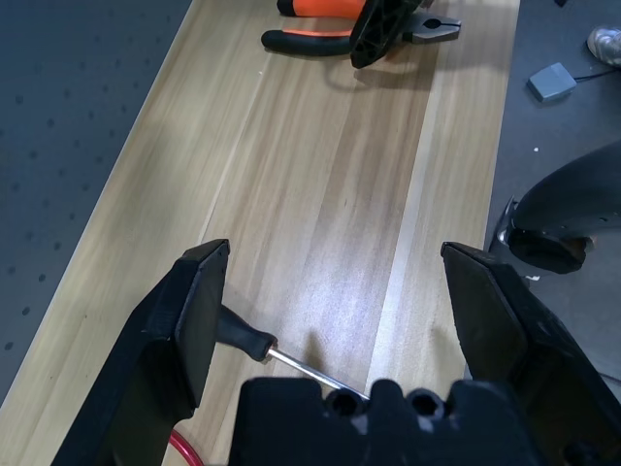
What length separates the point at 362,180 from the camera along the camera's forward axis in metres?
0.268

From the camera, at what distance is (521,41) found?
3.120 ft

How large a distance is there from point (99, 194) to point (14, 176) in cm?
6.7

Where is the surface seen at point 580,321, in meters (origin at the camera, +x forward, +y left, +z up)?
(0.723, -0.520, -0.169)

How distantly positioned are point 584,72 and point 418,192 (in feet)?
3.063

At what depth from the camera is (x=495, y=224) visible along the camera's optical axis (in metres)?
0.821

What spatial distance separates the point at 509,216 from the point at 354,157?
673 millimetres

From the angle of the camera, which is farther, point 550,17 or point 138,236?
point 550,17

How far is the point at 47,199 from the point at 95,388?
0.791 ft

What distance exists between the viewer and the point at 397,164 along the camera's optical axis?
0.874 ft

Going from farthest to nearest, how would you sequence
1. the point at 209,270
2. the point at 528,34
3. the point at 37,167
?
the point at 528,34 > the point at 37,167 > the point at 209,270

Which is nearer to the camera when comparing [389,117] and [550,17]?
[389,117]

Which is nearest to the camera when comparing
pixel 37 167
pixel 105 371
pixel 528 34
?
pixel 105 371

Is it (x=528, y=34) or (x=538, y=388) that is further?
(x=528, y=34)

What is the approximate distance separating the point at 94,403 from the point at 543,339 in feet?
0.284

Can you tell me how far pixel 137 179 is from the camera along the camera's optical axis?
30.2cm

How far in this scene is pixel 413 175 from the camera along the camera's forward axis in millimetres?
262

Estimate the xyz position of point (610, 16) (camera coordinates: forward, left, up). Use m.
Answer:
(0.931, -0.738, 0.530)

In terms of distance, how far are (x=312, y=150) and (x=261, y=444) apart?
0.245m

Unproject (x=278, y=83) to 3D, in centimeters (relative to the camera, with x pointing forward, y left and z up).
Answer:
(30.9, 2.4, 12.2)

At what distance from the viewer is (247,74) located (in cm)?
31.8

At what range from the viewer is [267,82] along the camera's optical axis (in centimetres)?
31.1

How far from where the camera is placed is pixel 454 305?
0.115m
